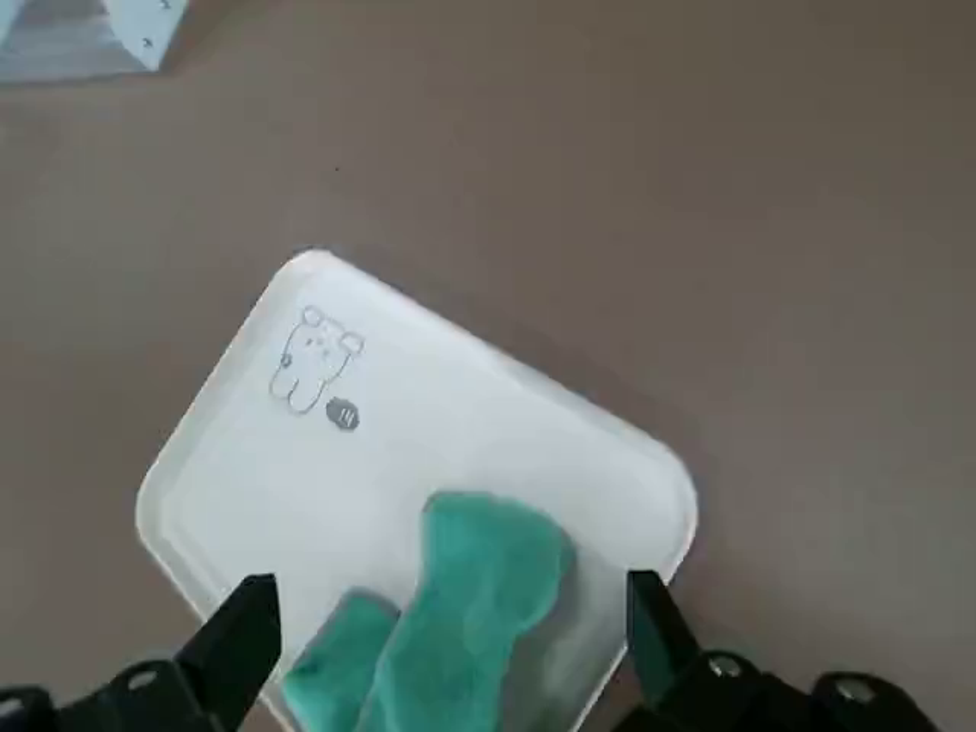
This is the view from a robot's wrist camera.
How distant is the green cloth at (327, 685) from the gripper fingertips? Around 16.8 cm.
